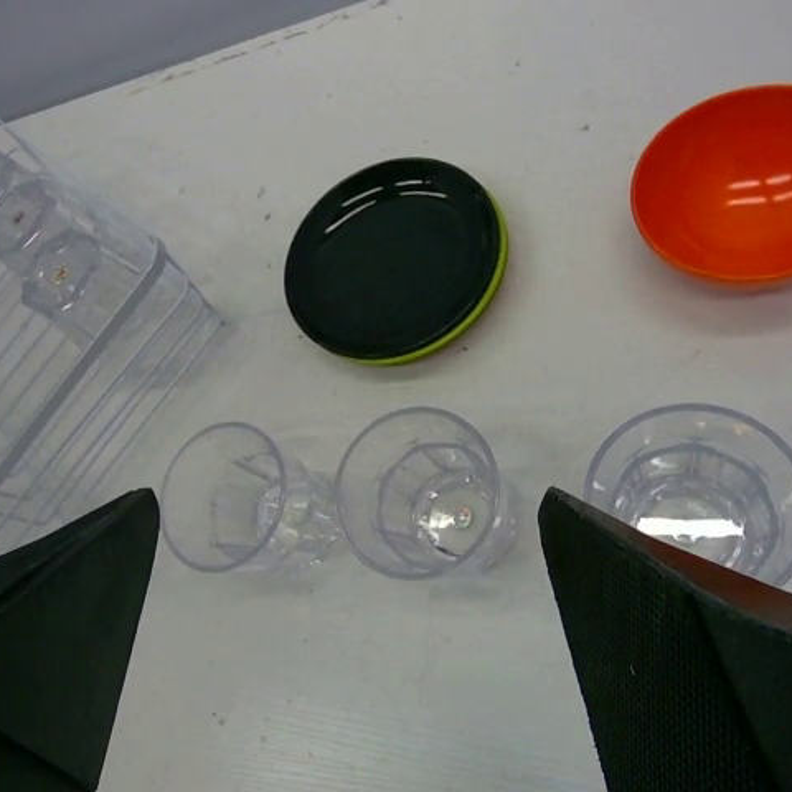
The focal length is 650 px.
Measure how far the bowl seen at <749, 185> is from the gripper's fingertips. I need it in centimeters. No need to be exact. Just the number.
32
